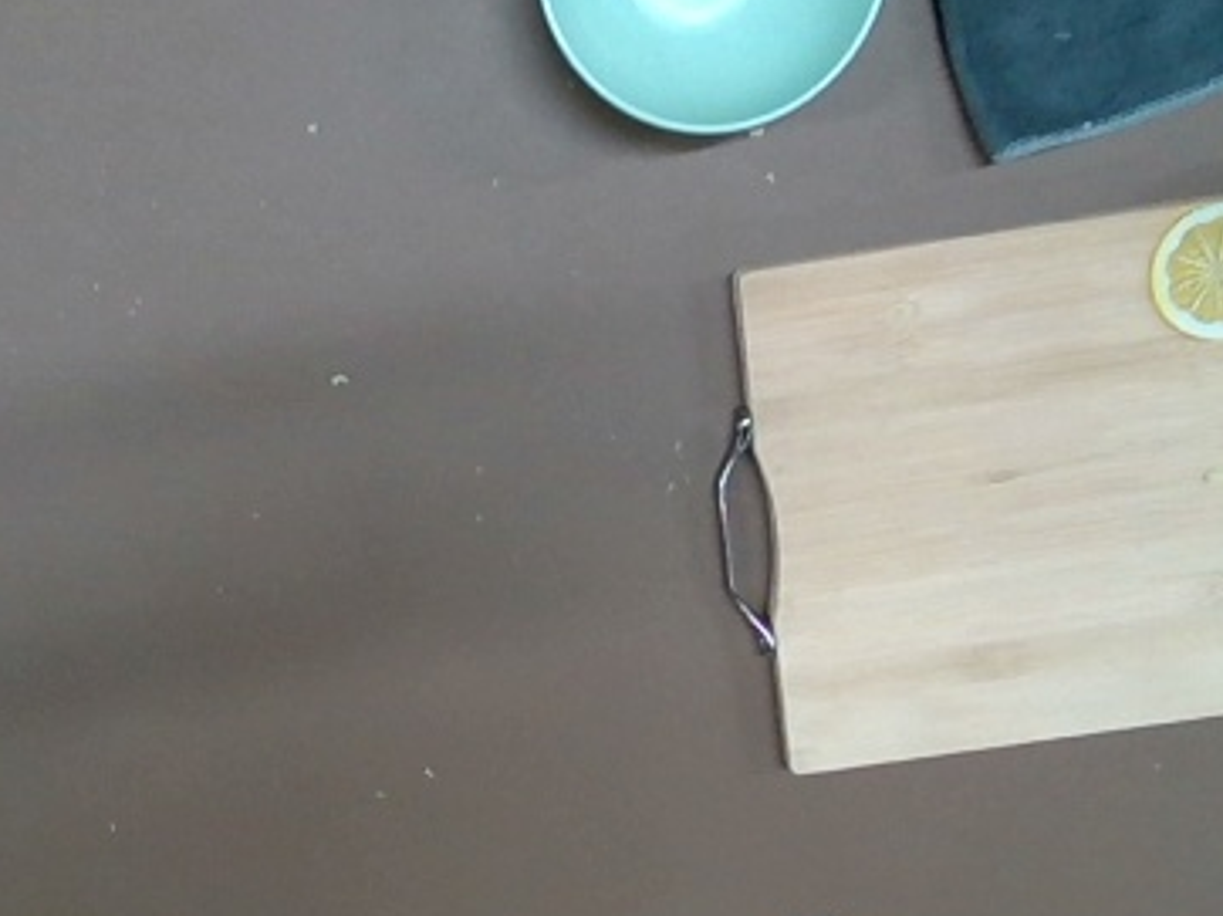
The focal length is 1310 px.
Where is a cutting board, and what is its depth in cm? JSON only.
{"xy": [1082, 485], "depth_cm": 57.5}
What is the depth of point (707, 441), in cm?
58.2
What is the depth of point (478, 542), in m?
0.59
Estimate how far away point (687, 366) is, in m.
0.57
